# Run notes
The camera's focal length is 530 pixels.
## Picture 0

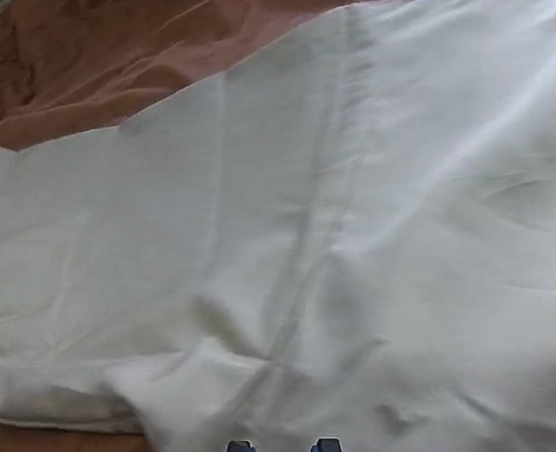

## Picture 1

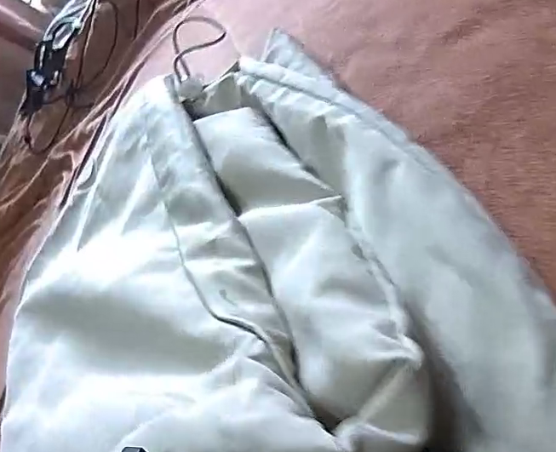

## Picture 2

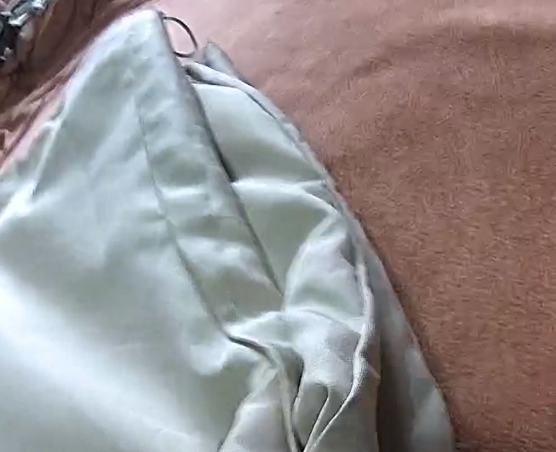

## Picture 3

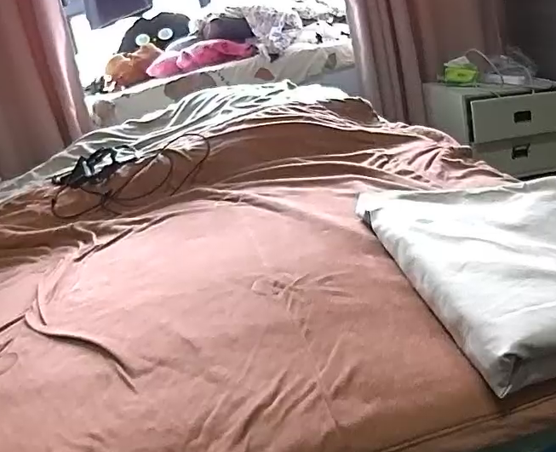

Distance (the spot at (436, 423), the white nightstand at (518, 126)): 158 cm
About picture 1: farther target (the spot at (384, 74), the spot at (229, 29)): the spot at (229, 29)
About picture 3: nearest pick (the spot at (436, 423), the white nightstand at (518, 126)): the spot at (436, 423)
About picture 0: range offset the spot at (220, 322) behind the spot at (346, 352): 4 cm
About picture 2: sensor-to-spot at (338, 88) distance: 22 cm
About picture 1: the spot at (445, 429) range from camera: 11 cm
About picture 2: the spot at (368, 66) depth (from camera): 22 cm
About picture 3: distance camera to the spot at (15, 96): 186 cm
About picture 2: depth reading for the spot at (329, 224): 14 cm
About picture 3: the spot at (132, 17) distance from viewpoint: 248 cm
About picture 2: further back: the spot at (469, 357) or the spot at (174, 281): the spot at (174, 281)
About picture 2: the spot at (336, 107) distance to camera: 22 cm
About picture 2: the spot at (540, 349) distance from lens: 11 cm
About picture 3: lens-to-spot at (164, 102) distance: 205 cm
